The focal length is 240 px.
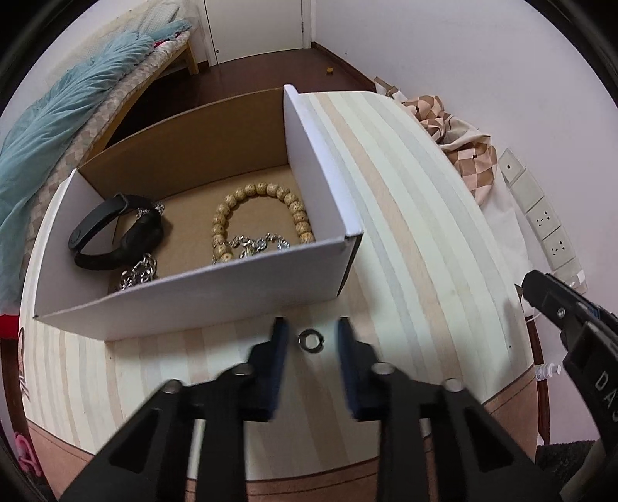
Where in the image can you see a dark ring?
[311,340]

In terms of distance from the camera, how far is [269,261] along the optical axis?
0.073 meters

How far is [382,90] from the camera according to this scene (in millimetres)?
648

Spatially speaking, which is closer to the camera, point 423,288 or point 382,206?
point 423,288

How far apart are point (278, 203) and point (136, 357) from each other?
0.151 meters

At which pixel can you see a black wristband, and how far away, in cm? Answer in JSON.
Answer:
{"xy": [112, 232], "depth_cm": 15.5}

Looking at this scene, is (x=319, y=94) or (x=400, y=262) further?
(x=319, y=94)

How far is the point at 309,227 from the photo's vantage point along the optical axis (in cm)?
15.0

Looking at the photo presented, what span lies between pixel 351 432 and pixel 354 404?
0.063 m

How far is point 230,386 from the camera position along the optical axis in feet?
0.218

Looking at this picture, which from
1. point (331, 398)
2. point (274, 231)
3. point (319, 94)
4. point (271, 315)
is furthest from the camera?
point (319, 94)

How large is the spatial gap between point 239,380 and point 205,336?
0.071 meters

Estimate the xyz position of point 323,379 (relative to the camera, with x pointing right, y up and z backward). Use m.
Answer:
(0.007, -0.065, -0.119)

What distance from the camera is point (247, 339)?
0.422ft

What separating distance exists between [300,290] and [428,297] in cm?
8.7

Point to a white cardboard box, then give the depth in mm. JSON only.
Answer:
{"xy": [216, 294], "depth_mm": 86}

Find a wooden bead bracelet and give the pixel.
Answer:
[263,209]

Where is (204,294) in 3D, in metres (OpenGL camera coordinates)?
(-0.040, -0.012, -0.084)

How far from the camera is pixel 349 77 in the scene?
119.1 centimetres

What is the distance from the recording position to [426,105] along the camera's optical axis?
49.9 cm

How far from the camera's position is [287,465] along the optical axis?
0.097m

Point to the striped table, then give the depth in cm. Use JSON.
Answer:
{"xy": [406, 239], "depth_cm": 15.5}
